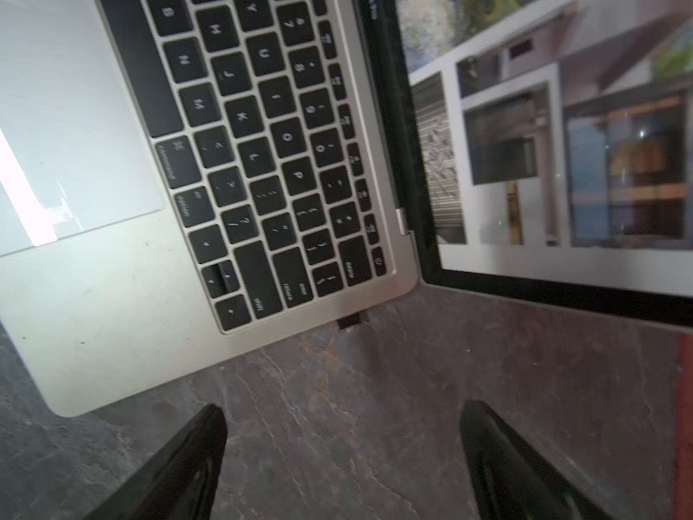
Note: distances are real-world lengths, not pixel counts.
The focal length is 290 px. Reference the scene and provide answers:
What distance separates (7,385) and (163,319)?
0.293 feet

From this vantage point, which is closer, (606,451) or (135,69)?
(135,69)

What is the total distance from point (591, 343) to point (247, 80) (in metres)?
0.305

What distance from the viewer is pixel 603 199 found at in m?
0.103

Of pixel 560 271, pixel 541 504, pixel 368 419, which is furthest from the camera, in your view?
pixel 368 419

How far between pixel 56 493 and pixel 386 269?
23.0 cm

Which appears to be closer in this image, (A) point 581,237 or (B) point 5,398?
(A) point 581,237

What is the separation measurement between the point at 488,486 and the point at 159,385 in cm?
17.5

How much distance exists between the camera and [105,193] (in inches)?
5.52

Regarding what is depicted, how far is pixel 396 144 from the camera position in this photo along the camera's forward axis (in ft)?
0.539

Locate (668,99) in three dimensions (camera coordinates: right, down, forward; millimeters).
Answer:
(91, -42, 84)

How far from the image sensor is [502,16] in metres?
0.106

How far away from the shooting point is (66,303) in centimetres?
14.5

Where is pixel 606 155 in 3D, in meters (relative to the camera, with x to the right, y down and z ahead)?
(0.086, -0.032, 0.098)

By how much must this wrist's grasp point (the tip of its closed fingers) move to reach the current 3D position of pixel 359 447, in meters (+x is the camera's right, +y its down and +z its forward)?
(0.010, 0.076, 0.115)

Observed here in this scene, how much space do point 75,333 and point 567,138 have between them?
236mm

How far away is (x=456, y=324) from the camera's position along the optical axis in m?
0.210

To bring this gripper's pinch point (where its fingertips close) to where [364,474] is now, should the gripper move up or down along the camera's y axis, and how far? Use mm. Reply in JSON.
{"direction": "down", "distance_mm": 97}

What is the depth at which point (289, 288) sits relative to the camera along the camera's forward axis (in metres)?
0.169

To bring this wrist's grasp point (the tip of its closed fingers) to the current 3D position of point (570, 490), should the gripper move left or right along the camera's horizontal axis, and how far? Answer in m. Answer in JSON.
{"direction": "right", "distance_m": 0.048}

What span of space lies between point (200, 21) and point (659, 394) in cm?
43.8

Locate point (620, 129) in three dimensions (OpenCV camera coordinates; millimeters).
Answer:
(87, -39, 93)

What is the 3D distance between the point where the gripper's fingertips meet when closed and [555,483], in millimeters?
56

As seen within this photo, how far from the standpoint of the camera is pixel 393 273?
0.181m

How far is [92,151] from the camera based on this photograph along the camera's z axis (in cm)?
13.6

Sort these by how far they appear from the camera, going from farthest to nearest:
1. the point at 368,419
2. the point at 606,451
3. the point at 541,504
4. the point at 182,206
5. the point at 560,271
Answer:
the point at 606,451 → the point at 368,419 → the point at 182,206 → the point at 560,271 → the point at 541,504

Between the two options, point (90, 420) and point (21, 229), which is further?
point (90, 420)
